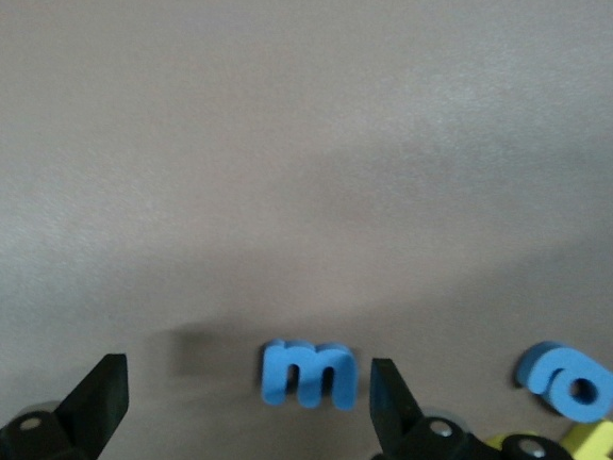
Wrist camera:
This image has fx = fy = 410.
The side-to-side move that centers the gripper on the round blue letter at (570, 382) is 0.123 m to the right.
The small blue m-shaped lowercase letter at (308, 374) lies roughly 0.024 m from the fingertips.
